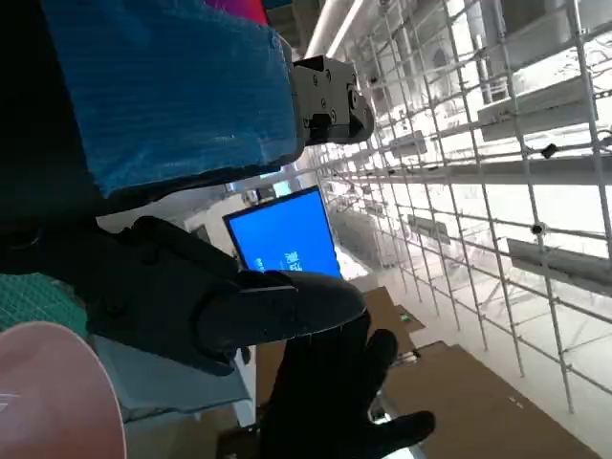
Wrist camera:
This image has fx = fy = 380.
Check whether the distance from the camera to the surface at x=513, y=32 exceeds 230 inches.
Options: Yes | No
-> No
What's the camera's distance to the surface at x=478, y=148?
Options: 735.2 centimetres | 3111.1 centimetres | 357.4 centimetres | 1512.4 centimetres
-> 357.4 centimetres
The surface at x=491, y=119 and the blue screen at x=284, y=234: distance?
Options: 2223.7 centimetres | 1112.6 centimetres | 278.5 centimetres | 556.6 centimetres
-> 278.5 centimetres
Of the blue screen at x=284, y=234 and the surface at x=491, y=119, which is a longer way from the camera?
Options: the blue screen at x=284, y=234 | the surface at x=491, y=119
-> the surface at x=491, y=119
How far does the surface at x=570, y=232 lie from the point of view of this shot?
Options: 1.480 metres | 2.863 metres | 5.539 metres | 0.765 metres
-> 2.863 metres
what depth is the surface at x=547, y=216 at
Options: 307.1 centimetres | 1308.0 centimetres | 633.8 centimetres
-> 307.1 centimetres
